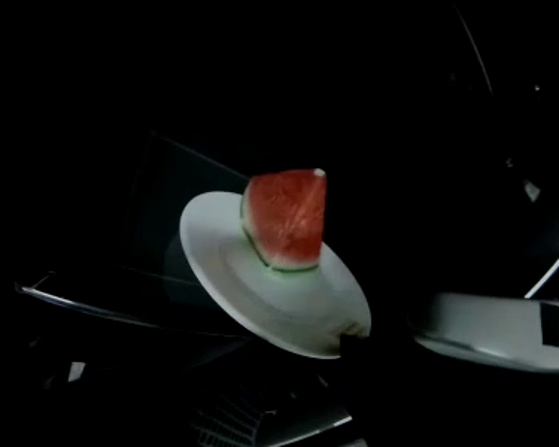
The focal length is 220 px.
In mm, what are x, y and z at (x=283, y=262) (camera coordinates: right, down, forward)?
(3, 26, 146)

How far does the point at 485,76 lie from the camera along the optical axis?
0.540ft

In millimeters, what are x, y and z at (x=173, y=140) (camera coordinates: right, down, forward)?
(-136, -105, 269)

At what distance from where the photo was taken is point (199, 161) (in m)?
0.29

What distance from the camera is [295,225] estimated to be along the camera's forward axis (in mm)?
143

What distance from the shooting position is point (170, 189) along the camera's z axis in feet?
0.99

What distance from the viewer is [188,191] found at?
1.025ft

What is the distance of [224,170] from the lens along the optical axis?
31.3cm

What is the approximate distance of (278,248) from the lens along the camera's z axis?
5.73 inches

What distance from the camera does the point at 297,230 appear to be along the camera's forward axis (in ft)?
0.47

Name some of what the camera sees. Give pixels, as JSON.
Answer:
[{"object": "white plate", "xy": [307, 306]}, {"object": "dark shelf", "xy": [114, 295]}]
